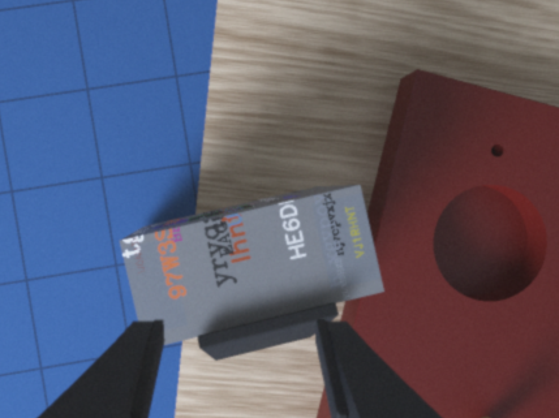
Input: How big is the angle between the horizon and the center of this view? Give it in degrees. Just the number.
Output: 83
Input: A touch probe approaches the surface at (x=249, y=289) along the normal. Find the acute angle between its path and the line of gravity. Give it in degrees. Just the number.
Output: 0
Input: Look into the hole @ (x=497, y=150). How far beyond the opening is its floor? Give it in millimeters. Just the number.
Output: 7
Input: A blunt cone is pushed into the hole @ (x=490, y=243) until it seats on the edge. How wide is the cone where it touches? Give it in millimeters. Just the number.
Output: 47
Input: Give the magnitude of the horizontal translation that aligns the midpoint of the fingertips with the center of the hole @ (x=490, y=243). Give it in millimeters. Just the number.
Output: 107
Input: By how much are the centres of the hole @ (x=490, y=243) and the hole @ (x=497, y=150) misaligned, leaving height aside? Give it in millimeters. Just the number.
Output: 37
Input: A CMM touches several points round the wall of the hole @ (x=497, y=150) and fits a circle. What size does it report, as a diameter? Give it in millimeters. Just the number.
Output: 5
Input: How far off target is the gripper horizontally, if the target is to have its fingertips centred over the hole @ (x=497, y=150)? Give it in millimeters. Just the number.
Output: 119
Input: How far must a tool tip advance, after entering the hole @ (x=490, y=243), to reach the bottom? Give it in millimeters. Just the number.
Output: 15
